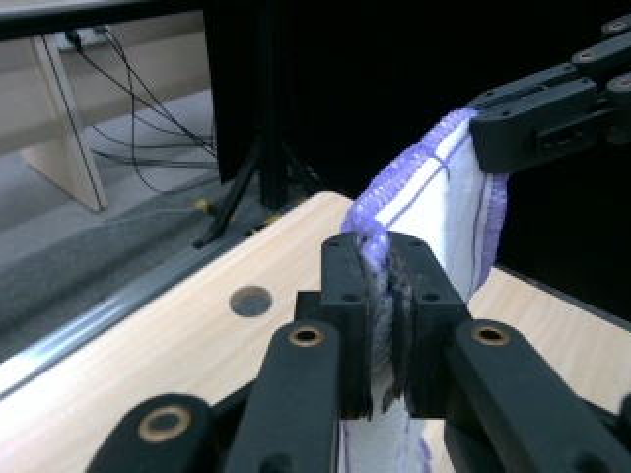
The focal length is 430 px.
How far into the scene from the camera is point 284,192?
5.335 feet

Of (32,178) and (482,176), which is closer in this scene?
(482,176)

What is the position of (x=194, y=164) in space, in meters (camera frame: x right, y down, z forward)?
(-0.526, -0.314, 1.897)

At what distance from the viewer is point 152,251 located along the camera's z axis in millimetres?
1473

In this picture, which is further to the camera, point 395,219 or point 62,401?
point 62,401

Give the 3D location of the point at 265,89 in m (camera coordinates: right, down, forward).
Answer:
(-0.156, -0.461, 1.352)

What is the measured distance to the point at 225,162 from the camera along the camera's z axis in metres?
1.506

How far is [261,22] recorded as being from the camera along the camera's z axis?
1.233 m

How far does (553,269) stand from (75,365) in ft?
3.531

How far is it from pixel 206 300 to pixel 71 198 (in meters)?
1.450

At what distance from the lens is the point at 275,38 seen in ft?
4.142

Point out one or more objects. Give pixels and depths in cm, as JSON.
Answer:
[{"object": "cloth", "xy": [436, 209], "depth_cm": 12.0}]

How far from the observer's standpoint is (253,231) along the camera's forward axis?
154.4cm

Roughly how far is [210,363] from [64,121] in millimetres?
1290

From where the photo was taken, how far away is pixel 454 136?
141 mm

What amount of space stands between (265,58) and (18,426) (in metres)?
1.151

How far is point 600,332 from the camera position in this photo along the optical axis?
47.4cm

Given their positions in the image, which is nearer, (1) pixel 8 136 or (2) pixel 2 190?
(1) pixel 8 136
